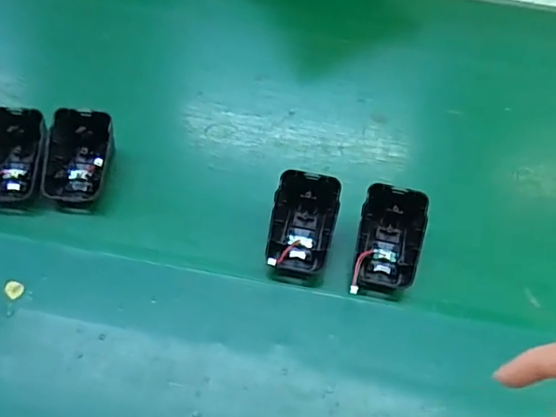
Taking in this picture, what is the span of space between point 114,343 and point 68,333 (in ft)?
0.098

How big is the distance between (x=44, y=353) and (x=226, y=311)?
0.373 ft

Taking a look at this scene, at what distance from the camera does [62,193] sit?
415 mm

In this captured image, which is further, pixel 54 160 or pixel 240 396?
pixel 54 160

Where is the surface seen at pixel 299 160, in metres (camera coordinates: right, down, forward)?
(0.018, -0.039, 0.453)

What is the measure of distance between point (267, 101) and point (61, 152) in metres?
0.179

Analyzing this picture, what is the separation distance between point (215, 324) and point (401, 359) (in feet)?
0.397

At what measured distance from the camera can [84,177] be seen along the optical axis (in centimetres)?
42.0

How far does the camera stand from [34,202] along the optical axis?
1.347 feet

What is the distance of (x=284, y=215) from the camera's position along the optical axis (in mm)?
390

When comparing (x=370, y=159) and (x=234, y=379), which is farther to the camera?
(x=370, y=159)

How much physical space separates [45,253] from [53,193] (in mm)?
47

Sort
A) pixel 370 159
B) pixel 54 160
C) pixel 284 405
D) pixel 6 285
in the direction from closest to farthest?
pixel 284 405 < pixel 6 285 < pixel 54 160 < pixel 370 159

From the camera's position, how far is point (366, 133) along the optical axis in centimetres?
47.4

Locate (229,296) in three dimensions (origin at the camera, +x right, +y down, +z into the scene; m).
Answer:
(-0.032, 0.059, 0.370)

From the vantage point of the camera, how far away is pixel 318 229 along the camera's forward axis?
393mm

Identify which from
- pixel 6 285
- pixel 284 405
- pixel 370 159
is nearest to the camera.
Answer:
pixel 284 405

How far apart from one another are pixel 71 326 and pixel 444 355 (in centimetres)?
24.0

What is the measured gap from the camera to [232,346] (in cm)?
34.8

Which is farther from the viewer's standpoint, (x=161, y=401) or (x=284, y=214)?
(x=284, y=214)

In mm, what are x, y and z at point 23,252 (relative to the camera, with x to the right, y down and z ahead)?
(-174, 30, 387)

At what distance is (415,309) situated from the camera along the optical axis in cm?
37.7

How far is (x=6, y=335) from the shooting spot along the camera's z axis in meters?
0.350
